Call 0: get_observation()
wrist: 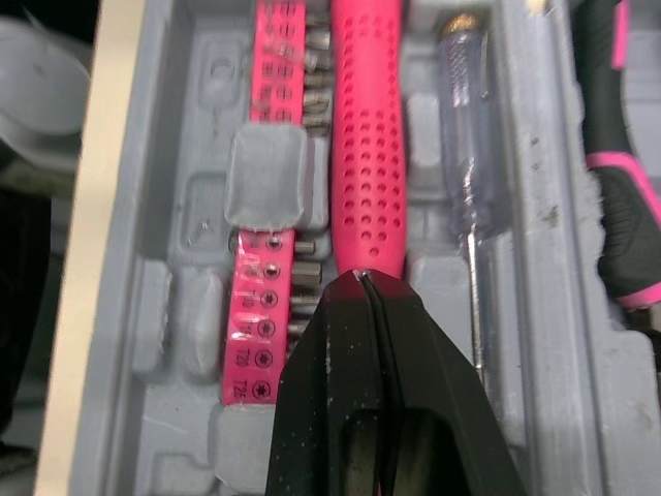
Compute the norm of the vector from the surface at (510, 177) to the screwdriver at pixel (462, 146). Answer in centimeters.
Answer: 1.7
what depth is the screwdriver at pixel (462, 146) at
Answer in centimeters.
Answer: 11.9
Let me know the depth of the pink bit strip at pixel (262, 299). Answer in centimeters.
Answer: 10.6
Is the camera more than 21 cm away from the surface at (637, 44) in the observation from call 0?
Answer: No
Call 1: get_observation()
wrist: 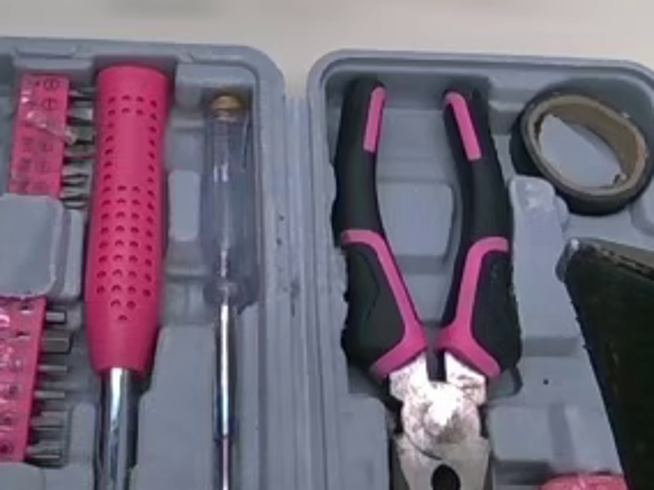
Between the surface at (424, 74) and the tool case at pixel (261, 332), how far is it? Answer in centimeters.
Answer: 10.3
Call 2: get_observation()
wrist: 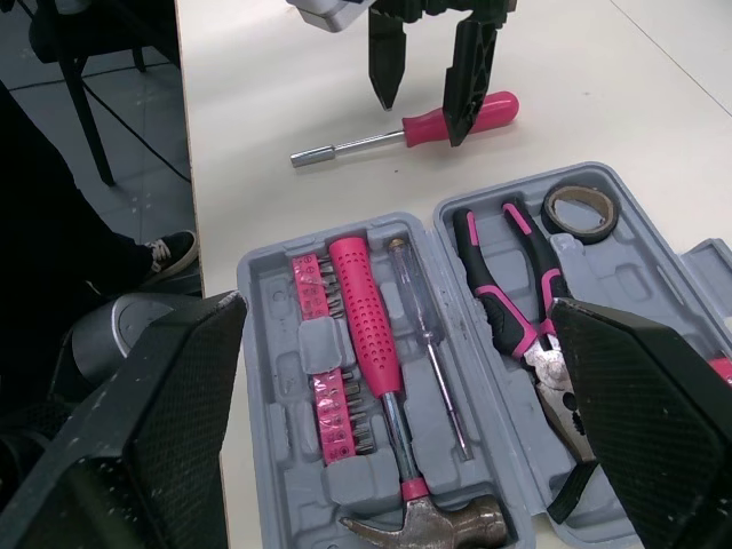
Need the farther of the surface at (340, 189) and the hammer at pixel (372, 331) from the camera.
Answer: surface at (340, 189)
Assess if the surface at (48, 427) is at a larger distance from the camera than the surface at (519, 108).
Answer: No
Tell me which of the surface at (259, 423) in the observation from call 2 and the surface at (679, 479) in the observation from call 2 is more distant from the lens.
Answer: surface at (259, 423) in the observation from call 2
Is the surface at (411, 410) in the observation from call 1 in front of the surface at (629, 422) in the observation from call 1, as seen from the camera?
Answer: No
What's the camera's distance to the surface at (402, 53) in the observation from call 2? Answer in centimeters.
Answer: 30.3
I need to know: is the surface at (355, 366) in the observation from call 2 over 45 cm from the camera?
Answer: No
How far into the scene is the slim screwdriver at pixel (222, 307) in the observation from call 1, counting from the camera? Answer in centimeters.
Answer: 25.2
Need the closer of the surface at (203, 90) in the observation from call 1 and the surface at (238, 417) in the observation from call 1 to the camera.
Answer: surface at (238, 417) in the observation from call 1
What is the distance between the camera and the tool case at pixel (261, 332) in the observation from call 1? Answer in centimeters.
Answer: 24.8
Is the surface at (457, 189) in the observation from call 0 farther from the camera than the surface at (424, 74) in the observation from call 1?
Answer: No
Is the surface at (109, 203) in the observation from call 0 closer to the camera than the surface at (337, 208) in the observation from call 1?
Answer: Yes
